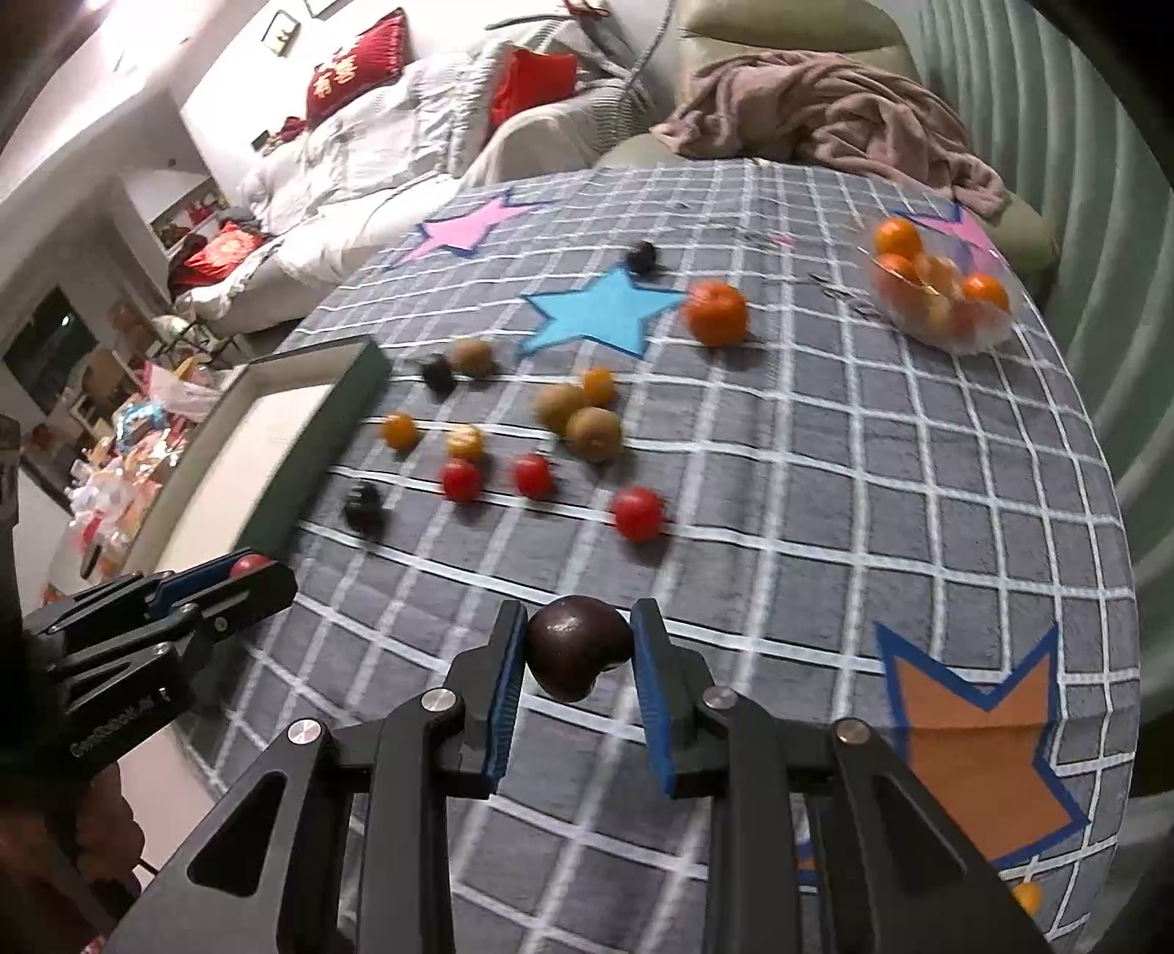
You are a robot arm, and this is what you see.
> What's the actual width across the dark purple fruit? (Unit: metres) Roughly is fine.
0.03 metres.
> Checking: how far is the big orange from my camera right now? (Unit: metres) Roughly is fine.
0.22 metres.
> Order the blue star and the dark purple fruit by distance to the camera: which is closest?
The dark purple fruit.
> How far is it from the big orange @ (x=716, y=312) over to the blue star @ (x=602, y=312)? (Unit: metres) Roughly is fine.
0.09 metres.
